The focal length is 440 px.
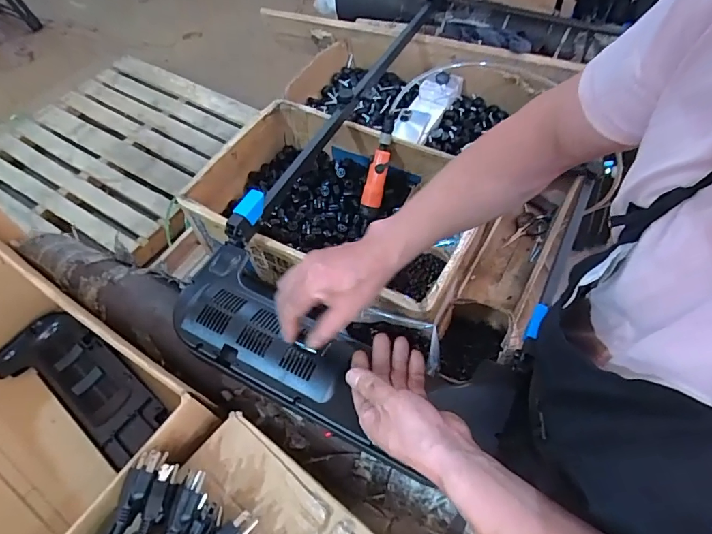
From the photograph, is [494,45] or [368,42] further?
[368,42]

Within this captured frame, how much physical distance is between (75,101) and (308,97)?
1.850m

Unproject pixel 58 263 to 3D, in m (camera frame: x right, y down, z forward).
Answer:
(-0.504, -0.006, 0.753)

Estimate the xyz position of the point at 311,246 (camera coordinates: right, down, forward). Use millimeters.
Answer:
(-91, -41, 911)

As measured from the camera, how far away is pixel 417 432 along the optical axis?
0.417 metres

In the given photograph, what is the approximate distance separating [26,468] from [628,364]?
0.919m

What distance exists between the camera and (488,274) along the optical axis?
3.151ft

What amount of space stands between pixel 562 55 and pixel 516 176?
2.418ft

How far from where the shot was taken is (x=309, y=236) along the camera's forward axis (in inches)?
36.06

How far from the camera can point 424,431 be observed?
0.416m

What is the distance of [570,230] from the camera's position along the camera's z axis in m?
0.698

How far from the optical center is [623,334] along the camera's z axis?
353 millimetres

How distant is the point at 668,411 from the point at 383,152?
0.691 m

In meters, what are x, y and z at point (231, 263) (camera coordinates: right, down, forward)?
(-0.191, -0.005, 0.681)

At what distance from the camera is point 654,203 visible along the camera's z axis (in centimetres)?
32.5

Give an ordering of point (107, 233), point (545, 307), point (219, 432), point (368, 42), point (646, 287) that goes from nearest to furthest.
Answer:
point (646, 287)
point (219, 432)
point (545, 307)
point (368, 42)
point (107, 233)

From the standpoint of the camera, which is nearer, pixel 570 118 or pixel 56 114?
pixel 570 118

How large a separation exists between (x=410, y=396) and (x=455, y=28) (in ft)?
3.243

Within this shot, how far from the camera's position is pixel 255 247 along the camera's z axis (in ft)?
2.566

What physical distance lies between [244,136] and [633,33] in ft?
2.372

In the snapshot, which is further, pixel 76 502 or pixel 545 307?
pixel 76 502

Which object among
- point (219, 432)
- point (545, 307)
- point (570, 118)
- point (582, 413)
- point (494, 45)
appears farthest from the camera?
point (494, 45)

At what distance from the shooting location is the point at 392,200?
0.948 m
